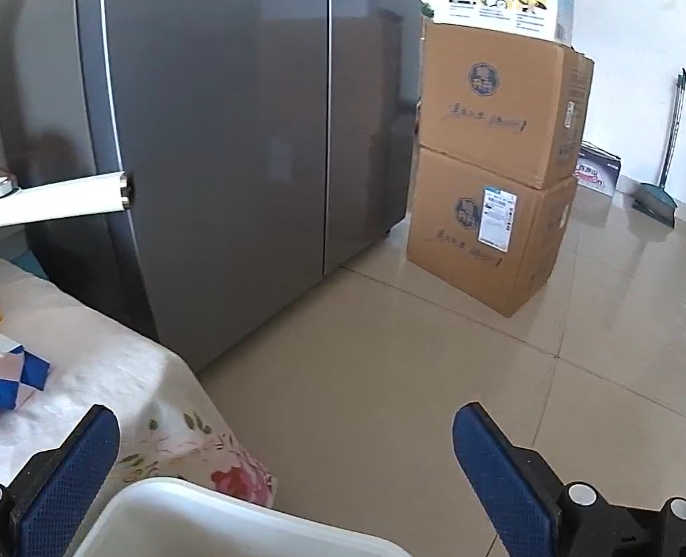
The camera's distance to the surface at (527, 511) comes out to 0.069 meters.
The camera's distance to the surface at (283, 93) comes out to 0.583 meters.
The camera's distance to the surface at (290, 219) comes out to 0.711 meters.
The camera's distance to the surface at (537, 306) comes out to 0.940 meters.
